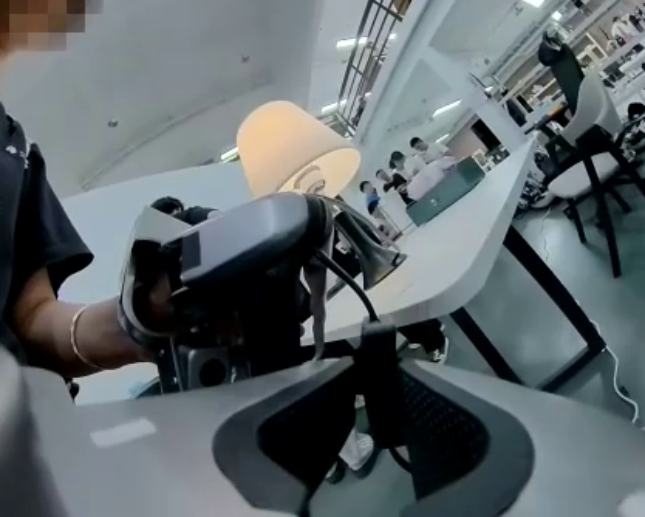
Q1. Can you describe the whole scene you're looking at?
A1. The view is tilted and shows a large indoor room with white tables, a lamp, and a person in a dark short-sleeved top with an arm by a grey and black device. Farther back there are several people, a chair with a pale seat, and shelves. Part of a black and grey gripper-like piece is at the bottom of the view.

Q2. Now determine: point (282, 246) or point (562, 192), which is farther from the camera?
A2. Point (562, 192) sits farther back.

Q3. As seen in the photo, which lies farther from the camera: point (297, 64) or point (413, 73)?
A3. point (297, 64)

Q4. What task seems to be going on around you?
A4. Someone seems to be handling or operating a grey handheld device at a white table, though the exact task isn't clear.

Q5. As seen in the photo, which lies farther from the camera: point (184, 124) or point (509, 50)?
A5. I'd go with point (184, 124).

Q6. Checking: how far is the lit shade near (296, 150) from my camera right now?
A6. Looks like 0.323 m.

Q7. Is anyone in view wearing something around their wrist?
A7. Yes, a bracelet.

